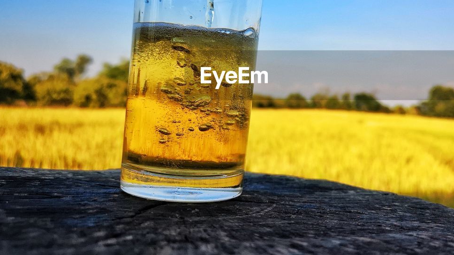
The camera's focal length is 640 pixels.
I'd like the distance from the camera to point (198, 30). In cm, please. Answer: About 31.4 centimetres.
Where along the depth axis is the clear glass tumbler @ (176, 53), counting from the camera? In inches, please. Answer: The depth is 12.3 inches.
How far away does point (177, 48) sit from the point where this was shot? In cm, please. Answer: It's about 31.2 centimetres away.
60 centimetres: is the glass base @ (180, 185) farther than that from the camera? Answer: no
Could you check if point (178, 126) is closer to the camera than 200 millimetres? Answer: no
